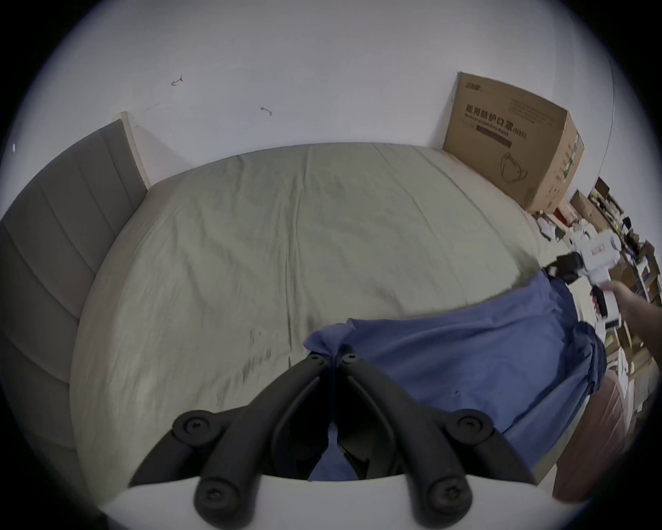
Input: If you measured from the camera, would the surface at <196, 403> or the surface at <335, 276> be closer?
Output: Closer: the surface at <196, 403>
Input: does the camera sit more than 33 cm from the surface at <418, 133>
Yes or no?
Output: yes
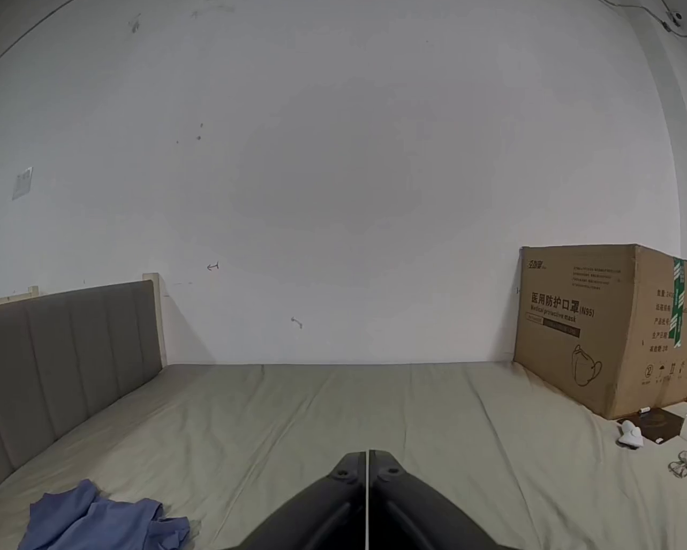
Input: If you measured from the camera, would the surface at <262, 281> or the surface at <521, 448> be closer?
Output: Closer: the surface at <521, 448>
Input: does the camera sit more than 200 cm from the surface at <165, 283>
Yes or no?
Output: no
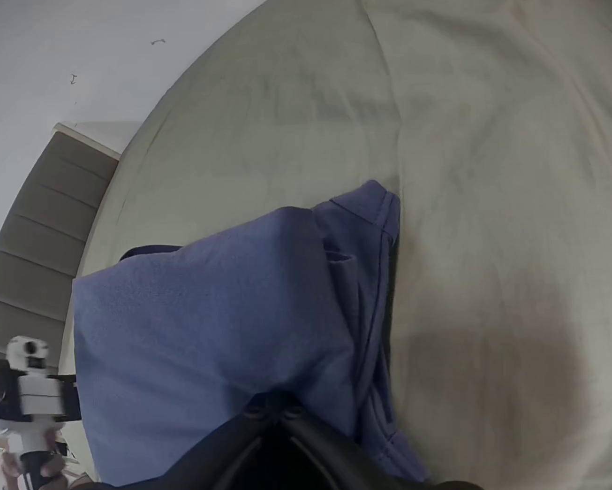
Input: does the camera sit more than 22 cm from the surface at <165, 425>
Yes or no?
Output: no
